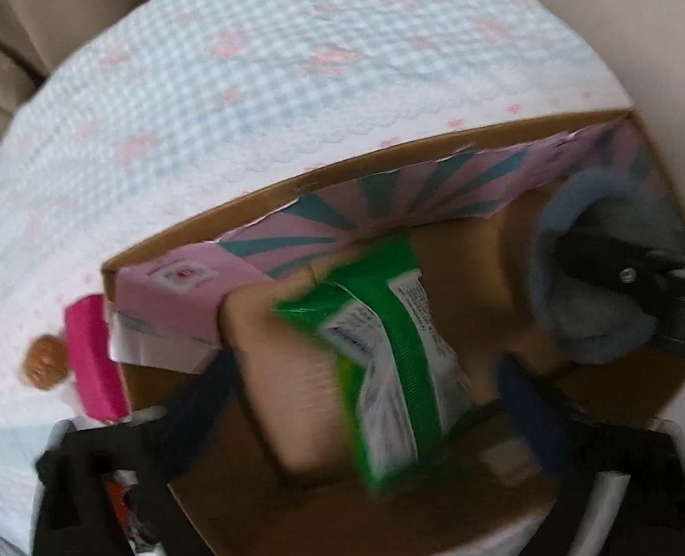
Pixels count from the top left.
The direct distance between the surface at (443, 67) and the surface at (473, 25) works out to 9 centimeters.
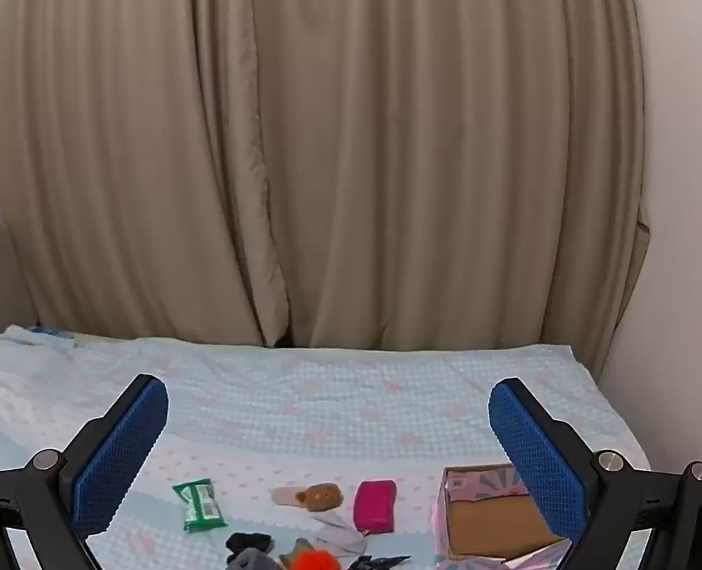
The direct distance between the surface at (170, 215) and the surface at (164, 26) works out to 58 centimeters.
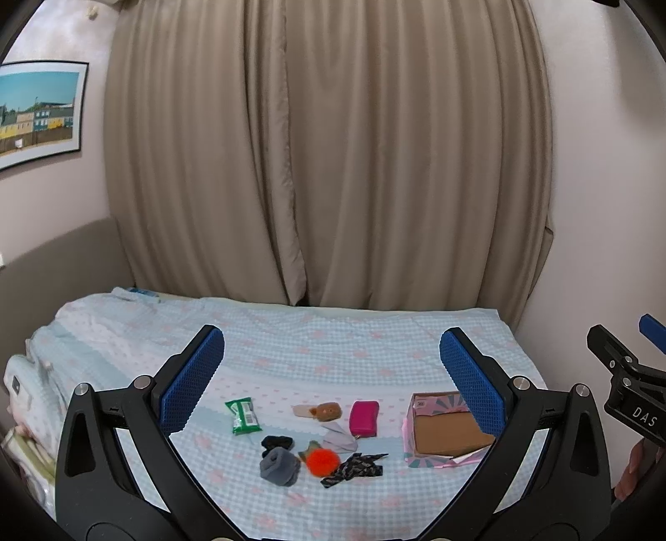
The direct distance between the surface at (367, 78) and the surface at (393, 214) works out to 55 centimeters.
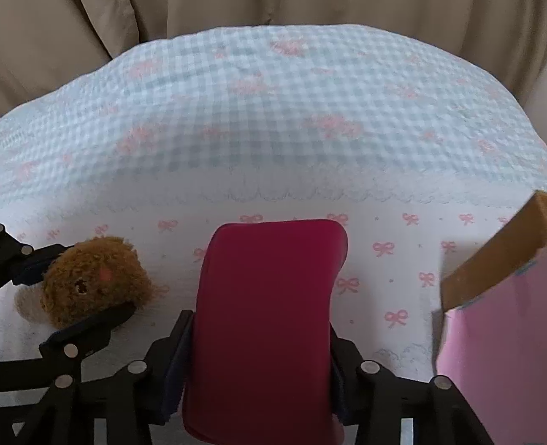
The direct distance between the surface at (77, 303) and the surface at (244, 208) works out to 12 centimeters.
